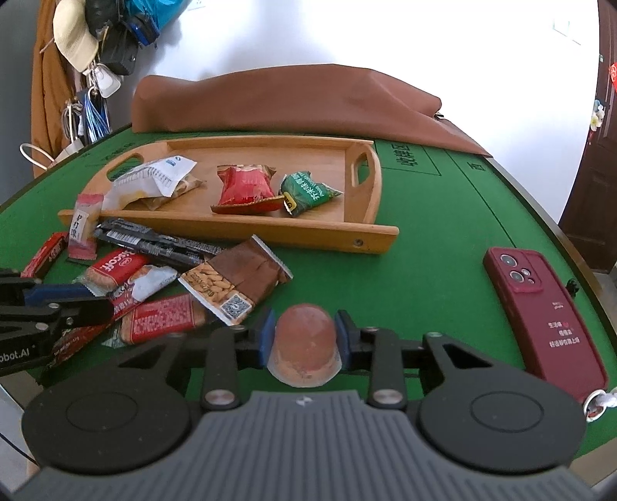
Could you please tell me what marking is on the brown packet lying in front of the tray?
It has a black and white square code printed on it.
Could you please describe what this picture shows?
A robot gripper holds a small round item in clear packaging above a table scattered with snack packets, with a wooden tray and a phone also on the table.
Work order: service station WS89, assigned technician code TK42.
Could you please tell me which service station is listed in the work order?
WS89
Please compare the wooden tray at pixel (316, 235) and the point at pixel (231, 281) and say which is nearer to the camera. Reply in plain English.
Of the two, the wooden tray at pixel (316, 235) and the point at pixel (231, 281), the one nearest the camera is the point at pixel (231, 281).
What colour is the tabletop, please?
Green
